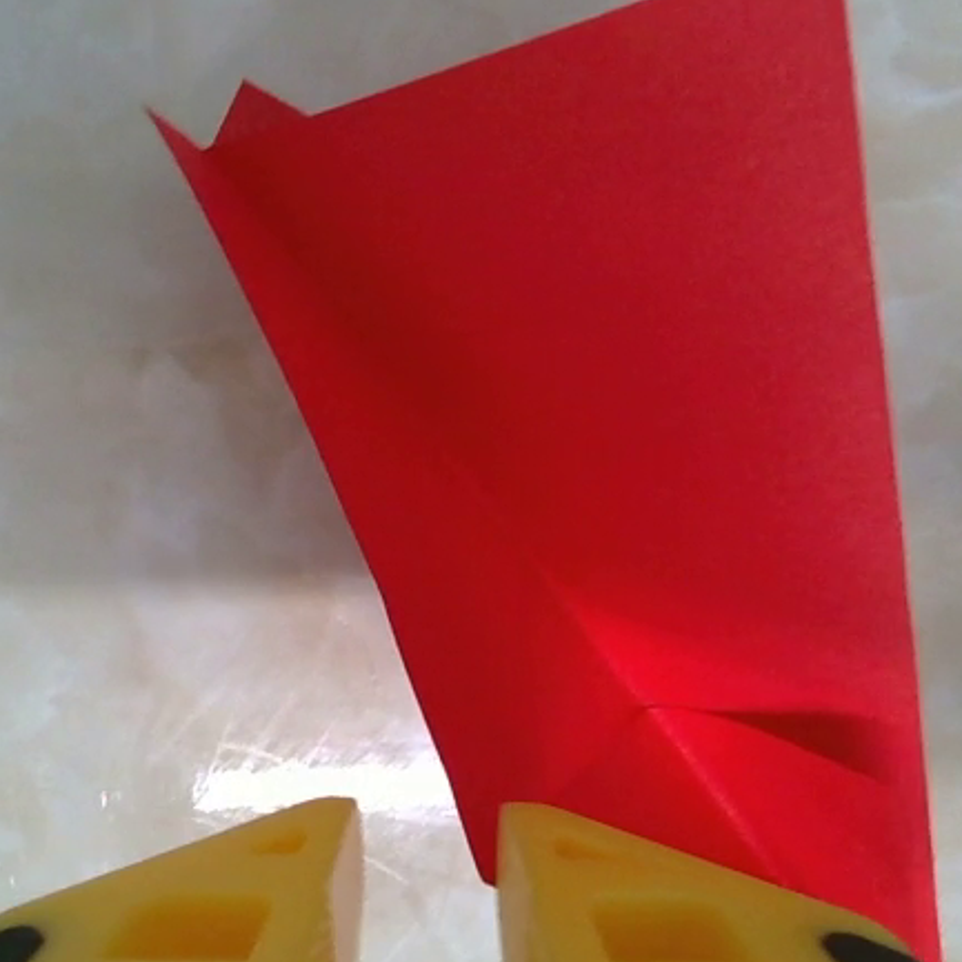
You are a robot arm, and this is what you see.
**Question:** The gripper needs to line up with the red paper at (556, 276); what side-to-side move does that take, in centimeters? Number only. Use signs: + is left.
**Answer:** -1.7

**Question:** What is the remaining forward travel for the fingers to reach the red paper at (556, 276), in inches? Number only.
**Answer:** 2.2

